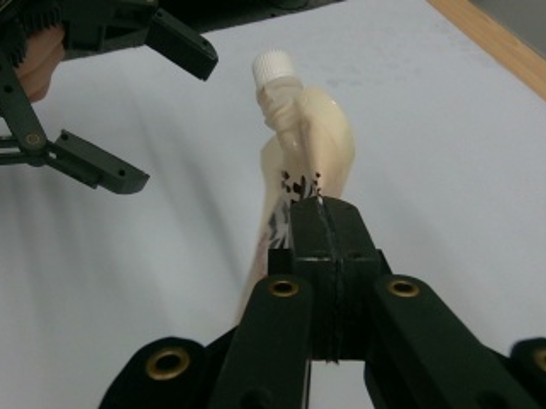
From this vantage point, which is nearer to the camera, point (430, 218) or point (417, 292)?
point (417, 292)

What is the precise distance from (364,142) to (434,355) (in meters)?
0.279

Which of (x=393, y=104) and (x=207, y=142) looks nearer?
(x=207, y=142)

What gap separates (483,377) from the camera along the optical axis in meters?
0.048

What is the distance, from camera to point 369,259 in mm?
77

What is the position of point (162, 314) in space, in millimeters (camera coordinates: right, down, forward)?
(-68, 68, 232)

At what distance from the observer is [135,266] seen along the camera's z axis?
0.249 m

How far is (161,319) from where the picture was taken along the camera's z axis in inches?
9.08

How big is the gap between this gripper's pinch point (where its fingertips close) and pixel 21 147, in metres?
0.129

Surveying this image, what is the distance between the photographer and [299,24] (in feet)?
1.343

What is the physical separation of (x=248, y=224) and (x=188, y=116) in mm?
122

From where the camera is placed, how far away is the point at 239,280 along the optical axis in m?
0.246

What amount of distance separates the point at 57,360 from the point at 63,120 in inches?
7.88

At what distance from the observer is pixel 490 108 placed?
0.343 meters

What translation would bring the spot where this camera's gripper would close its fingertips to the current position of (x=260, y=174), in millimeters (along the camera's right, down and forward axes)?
(-23, -30, 182)

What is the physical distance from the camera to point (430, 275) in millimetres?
249

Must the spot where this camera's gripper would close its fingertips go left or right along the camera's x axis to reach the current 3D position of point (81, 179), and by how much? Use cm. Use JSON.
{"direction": "left", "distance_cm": 10.0}

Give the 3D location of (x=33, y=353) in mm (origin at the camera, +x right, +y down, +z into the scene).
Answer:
(-138, 86, 219)

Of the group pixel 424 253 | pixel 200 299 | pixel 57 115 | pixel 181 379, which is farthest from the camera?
pixel 57 115

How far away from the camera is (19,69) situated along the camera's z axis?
0.188 meters

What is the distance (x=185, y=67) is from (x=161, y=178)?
94 millimetres

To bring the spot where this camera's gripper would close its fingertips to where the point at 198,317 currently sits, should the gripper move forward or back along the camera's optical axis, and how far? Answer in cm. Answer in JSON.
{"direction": "forward", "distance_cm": 12.0}

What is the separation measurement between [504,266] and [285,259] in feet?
0.767

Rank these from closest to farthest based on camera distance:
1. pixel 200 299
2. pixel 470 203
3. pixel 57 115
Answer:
pixel 200 299 → pixel 470 203 → pixel 57 115

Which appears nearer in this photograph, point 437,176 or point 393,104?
point 437,176

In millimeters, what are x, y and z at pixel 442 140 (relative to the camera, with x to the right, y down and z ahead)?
(149, -56, 319)

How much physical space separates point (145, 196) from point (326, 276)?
22.9 centimetres
